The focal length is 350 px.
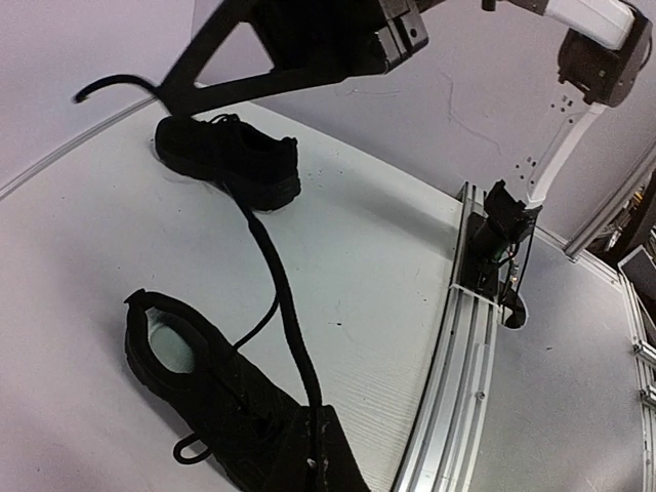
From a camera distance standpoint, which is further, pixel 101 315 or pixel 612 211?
pixel 612 211

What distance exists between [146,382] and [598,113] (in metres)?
0.576

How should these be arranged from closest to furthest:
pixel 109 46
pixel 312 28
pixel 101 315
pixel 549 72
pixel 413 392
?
pixel 312 28 < pixel 101 315 < pixel 413 392 < pixel 549 72 < pixel 109 46

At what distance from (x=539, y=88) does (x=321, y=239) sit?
19.68 inches

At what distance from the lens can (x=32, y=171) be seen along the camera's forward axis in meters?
0.467

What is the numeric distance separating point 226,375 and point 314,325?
0.176 m

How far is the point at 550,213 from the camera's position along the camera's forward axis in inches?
26.31

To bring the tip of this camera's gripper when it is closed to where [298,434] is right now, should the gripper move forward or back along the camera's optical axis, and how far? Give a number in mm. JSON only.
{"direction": "back", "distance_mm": 19}

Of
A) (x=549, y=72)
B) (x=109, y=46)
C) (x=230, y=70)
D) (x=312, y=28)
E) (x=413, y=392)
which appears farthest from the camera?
(x=230, y=70)

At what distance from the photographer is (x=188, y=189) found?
531 mm

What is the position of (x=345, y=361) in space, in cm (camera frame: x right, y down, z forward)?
(3.3, 14.8, 40.7)

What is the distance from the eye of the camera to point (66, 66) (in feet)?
1.541

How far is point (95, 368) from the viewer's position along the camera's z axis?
12.47 inches

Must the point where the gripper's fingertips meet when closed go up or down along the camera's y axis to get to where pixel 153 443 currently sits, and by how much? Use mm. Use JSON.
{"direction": "down", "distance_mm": 155}

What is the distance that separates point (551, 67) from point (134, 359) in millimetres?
763

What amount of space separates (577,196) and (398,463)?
2.138 feet

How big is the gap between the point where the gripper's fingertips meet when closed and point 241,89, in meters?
0.124

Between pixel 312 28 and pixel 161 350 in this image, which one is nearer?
pixel 312 28

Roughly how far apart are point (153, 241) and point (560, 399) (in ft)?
2.154

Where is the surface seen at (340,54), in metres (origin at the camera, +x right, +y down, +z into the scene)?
(0.009, -0.080, 0.137)

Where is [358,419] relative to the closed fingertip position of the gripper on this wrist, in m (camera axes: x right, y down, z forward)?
(0.044, 0.153, 0.267)

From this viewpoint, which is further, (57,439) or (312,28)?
(57,439)

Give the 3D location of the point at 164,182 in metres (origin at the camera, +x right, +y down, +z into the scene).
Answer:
(-0.253, -0.093, 0.529)

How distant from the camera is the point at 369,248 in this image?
0.544m

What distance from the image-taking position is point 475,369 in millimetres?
424

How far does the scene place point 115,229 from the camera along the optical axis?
44.5cm

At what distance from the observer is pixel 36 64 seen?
40.6 cm
